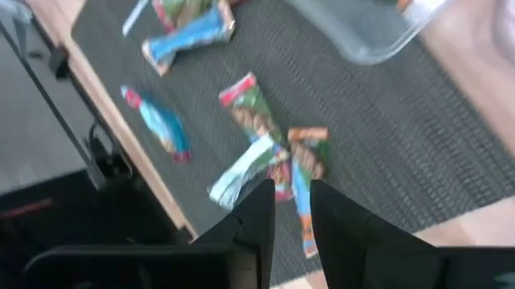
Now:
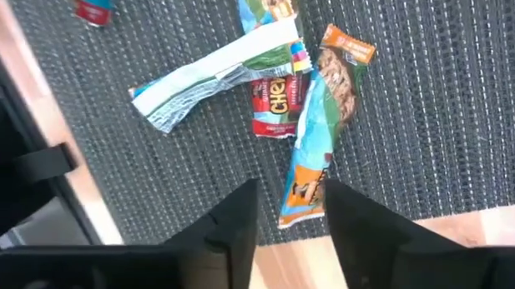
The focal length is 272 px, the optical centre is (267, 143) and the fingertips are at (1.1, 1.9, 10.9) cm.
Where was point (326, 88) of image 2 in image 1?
[300, 164]
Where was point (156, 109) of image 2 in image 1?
[220, 197]
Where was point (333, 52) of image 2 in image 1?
[298, 142]
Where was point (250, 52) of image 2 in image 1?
[253, 157]
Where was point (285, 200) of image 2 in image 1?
[302, 237]
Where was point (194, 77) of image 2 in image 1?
[233, 176]
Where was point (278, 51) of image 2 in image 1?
[266, 152]
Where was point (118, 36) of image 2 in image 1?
[195, 163]
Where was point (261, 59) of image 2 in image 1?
[260, 158]
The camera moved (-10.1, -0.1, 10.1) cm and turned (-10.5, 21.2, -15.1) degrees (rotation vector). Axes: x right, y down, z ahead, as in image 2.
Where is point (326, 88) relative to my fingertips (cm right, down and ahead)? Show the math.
Match in image 1: (300, 164)
Lens distortion: small
Without the rotation = (300, 164) rotated by (10.5, -21.2, 15.1) degrees = (199, 108)
Shift in x = 199 - 326 = -127 px
Pixels from centre = 199 - 267 = -68 px
Depth = (focal length * move right - pixels from centre * move ahead) / shift = (272 * (-10.1) - (-68) * 10.1) / (-127) = (-2747.2 - (-686.8)) / (-127) = -2060.4 / (-127) = 16.2 cm
Right of the camera = (x - centre x) * depth / focal length = (326 - 267) * 16.2 / 272 = 3.5 cm
Down from the camera = (y - centre y) * depth / focal length = (88 - 143) * 16.2 / 272 = -3.3 cm
From the fingertips = (right, down, depth) - fingertips = (3.5, -3.3, 16.2) - (1.1, 1.9, 10.9) = (2.4, -5.2, 5.3) cm
Between the fingers? no
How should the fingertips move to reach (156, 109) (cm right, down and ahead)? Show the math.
Match in image 1: (220, 197)
Lens distortion: small
Without the rotation = (220, 197) rotated by (10.5, -21.2, 15.1) degrees = (98, 120)
Shift in x = 98 - 156 = -58 px
Pixels from centre = 98 - 267 = -169 px
Depth = (focal length * move right - pixels from centre * move ahead) / shift = (272 * (-10.1) - (-169) * 10.1) / (-58) = (-2747.2 - (-1706.9)) / (-58) = -1040.3 / (-58) = 17.9 cm
Right of the camera = (x - centre x) * depth / focal length = (156 - 267) * 17.9 / 272 = -7.3 cm
Down from the camera = (y - centre y) * depth / focal length = (109 - 143) * 17.9 / 272 = -2.2 cm
From the fingertips = (right, down, depth) - fingertips = (-7.3, -2.2, 17.9) - (1.1, 1.9, 10.9) = (-8.4, -4.1, 7.0) cm
Between the fingers? no
